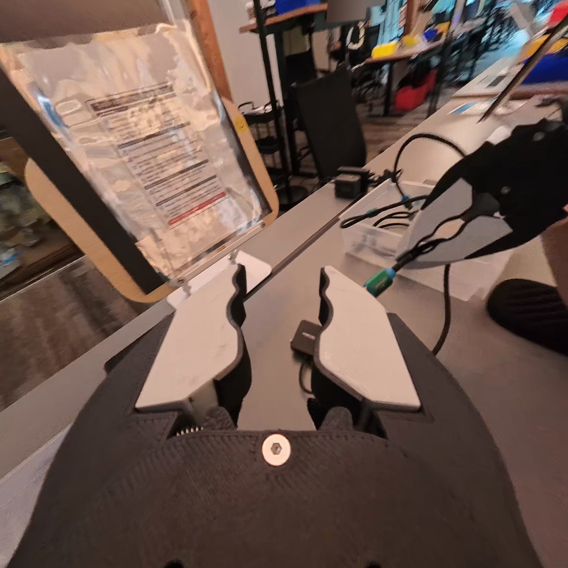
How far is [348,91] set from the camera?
1.093 m

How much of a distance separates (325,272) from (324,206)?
697 millimetres

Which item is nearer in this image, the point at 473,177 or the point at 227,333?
the point at 227,333

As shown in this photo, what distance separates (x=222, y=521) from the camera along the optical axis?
4.1cm

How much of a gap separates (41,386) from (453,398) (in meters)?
0.658

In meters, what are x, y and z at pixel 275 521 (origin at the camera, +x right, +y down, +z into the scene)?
(-0.001, 0.041, 0.041)

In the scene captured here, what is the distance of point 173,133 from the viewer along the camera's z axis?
368 mm

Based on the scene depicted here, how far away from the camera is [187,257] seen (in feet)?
1.322

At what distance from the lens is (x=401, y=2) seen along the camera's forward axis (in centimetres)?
453.7

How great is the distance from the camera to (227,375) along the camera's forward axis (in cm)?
6.9

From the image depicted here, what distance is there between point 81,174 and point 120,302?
1.692 m

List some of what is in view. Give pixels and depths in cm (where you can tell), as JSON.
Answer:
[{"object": "clear plastic bin", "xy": [375, 230]}, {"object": "plug", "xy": [379, 281], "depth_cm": 23.2}, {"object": "switch", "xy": [304, 335], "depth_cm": 41.9}]

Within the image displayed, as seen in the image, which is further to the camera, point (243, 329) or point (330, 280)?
point (243, 329)

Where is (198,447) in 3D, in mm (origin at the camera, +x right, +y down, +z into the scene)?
(-18, 34, 50)

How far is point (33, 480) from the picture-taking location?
28.6 cm

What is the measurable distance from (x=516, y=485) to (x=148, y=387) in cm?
40.8

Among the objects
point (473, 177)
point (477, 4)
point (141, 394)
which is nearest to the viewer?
point (141, 394)

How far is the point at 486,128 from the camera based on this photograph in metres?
1.078
